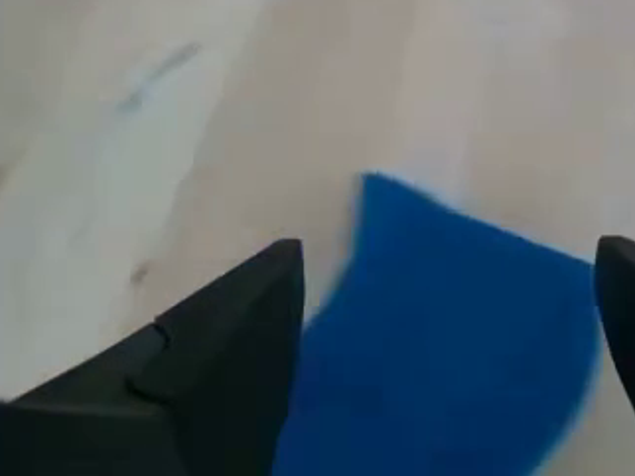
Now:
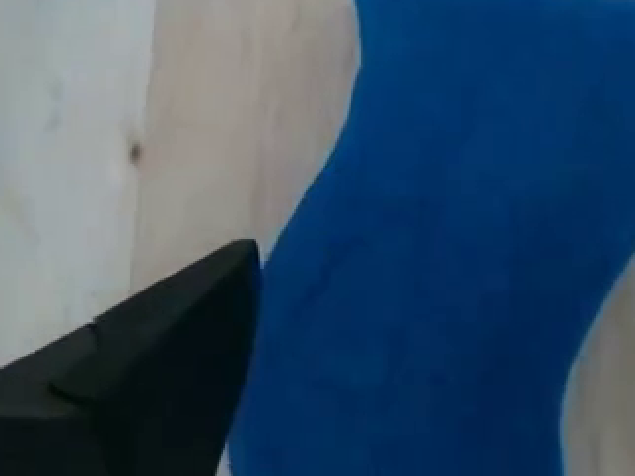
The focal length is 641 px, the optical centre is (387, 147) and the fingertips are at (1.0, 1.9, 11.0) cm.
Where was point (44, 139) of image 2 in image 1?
[66, 246]
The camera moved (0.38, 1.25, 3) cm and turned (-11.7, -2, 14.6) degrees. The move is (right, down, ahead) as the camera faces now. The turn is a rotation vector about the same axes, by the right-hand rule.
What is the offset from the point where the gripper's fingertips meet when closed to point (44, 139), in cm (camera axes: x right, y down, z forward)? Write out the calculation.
In image 1: (66, 246)
Lens distortion: small
Corrected for the turn = (66, 246) rotated by (11.7, 2, -14.6) degrees = (118, 187)
Shift in x = 118 - 44 = 74 px
Pixels from centre = 118 - 387 = -269 px
Depth = (focal length * move right - pixels from centre * move ahead) / shift = (641 * 0.38 - (-269) * 3) / 74 = (243.58 - (-807)) / 74 = 1050.58 / 74 = 14.2 cm
Right of the camera = (x - centre x) * depth / focal length = (44 - 387) * 14.2 / 641 = -7.6 cm
Down from the camera = (y - centre y) * depth / focal length = (139 - 147) * 14.2 / 641 = -0.2 cm
Offset = (right, down, depth) - fingertips = (-7.6, -0.2, 14.2) - (1.0, 1.9, 11.0) = (-8.6, -2.1, 3.2) cm
Would closing now pinch that exact spot? no
